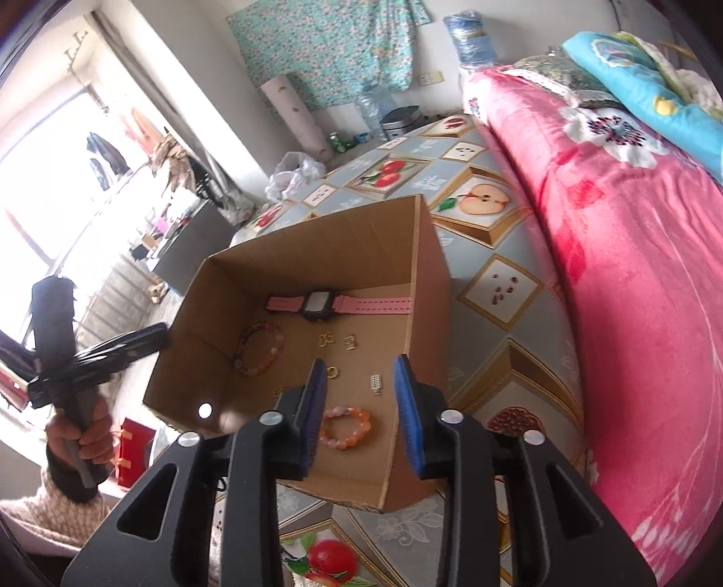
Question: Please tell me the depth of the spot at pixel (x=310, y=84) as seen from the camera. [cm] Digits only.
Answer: 157.0

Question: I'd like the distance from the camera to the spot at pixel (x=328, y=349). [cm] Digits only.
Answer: 30.8

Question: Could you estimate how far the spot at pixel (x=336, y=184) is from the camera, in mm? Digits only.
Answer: 536

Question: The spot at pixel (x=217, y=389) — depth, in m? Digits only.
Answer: 0.335

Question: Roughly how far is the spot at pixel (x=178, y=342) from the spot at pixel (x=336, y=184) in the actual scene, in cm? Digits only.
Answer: 41.8

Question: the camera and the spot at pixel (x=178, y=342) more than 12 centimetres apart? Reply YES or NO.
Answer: YES

